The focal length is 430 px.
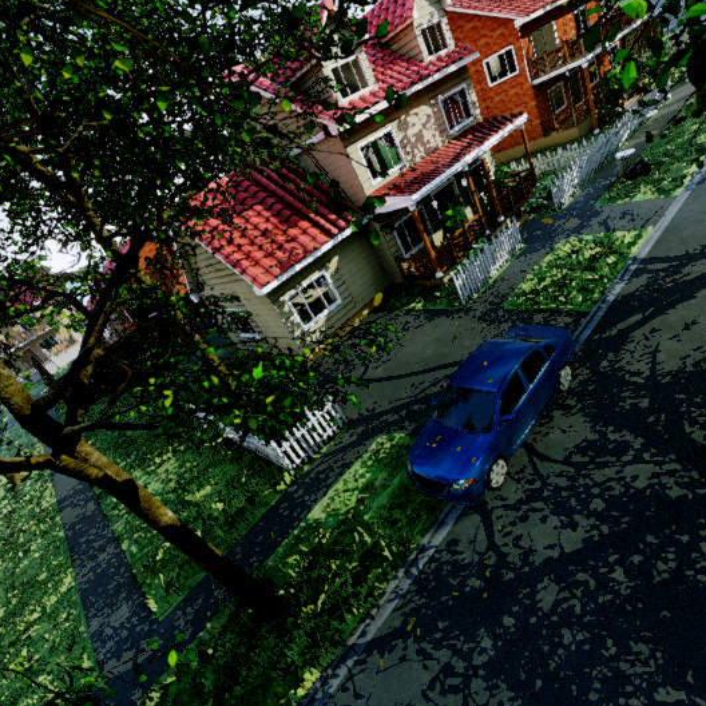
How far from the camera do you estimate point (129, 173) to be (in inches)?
207

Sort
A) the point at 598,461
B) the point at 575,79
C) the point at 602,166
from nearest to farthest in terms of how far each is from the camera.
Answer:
the point at 598,461, the point at 602,166, the point at 575,79

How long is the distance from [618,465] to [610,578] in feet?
6.56

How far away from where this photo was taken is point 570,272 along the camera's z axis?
41.7 feet

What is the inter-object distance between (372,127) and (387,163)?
14.1ft

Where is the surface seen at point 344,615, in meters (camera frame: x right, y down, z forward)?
(-0.13, 4.27, 6.68)

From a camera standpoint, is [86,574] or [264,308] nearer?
[86,574]

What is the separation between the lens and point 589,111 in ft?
82.9

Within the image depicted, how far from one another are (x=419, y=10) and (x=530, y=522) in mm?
18704

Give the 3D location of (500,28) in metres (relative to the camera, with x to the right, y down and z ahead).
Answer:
(8.16, -17.67, 24.39)

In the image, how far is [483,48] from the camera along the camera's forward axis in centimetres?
2557

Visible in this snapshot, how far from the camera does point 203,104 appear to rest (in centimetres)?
248

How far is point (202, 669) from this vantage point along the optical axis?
7.11 metres

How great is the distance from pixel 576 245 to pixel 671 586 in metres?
11.6

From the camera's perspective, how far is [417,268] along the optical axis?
16415 mm

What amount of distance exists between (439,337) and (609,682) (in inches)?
377

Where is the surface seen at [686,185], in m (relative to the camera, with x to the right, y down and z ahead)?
(11.20, -5.59, 14.24)

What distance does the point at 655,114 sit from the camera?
22.4 metres

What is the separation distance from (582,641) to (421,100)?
18196mm

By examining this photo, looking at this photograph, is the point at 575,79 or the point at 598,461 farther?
the point at 575,79

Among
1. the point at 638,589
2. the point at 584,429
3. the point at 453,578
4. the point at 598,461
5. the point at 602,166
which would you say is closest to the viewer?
the point at 638,589

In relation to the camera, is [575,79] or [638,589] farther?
[575,79]

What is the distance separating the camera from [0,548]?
1533cm
